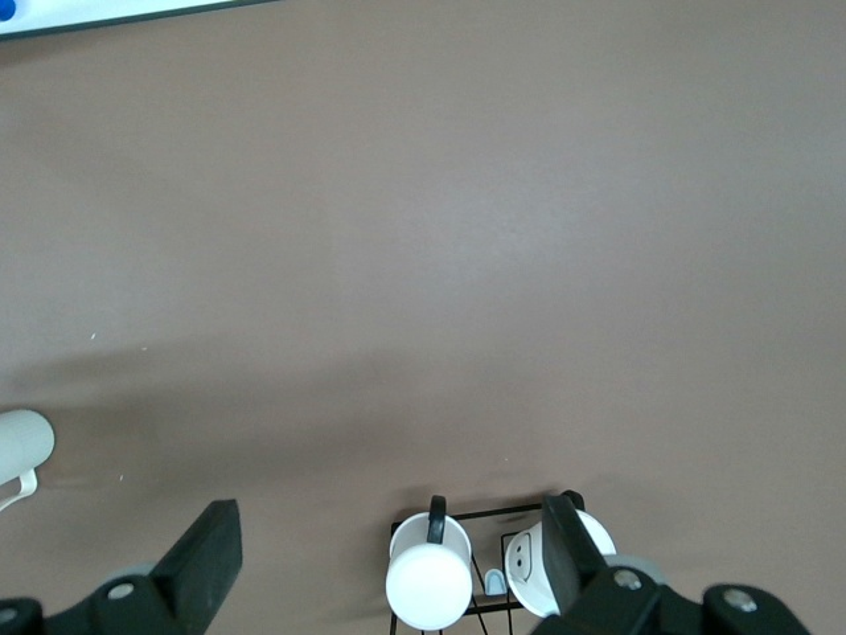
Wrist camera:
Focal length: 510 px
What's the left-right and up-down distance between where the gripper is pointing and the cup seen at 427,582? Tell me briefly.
I'd say 1.5 cm to the right and 24.3 cm down.

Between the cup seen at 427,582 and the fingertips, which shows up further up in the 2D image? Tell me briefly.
In the 2D image, the fingertips appear further up.

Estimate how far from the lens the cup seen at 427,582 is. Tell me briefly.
Depth: 51.1 cm.

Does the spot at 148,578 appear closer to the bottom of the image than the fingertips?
Yes.

